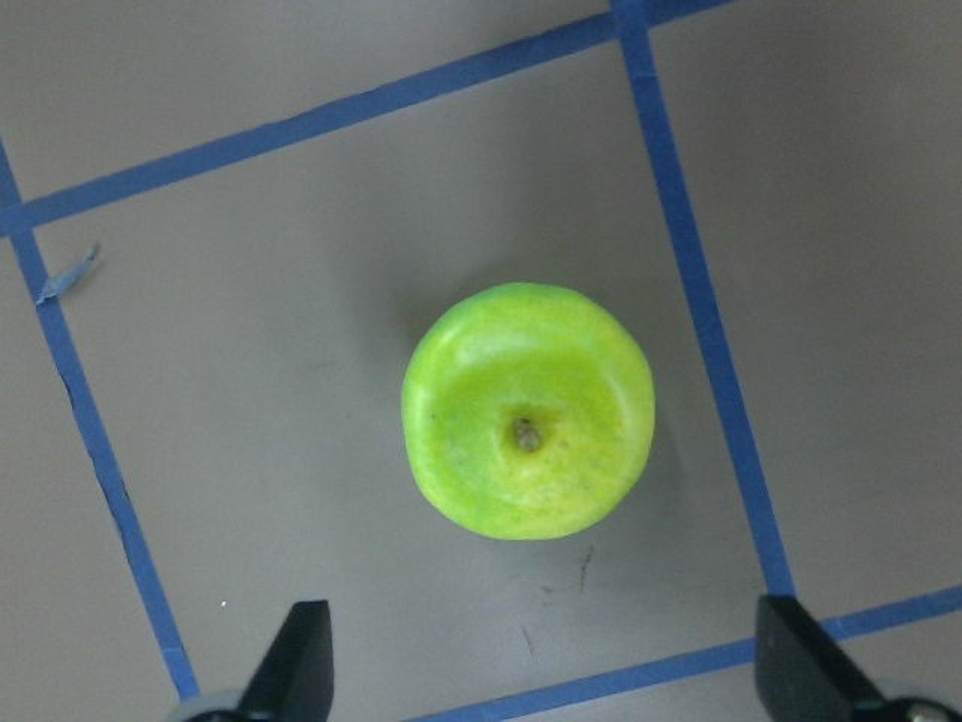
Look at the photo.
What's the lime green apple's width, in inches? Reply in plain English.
2.9 in wide.
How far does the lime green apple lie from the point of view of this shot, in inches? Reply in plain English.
I'd say 7.7 in.
